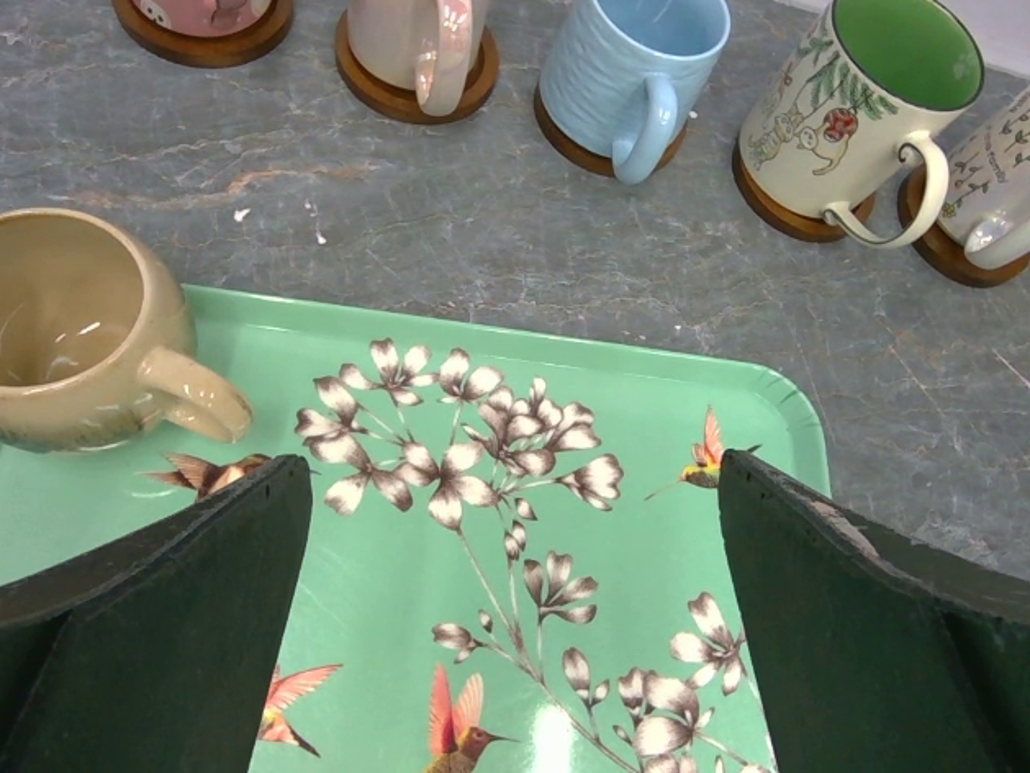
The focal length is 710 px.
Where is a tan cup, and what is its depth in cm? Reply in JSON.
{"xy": [63, 331], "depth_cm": 34.4}
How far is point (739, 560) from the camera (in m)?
0.135
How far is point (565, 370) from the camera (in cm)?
41.6
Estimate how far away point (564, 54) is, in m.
0.433
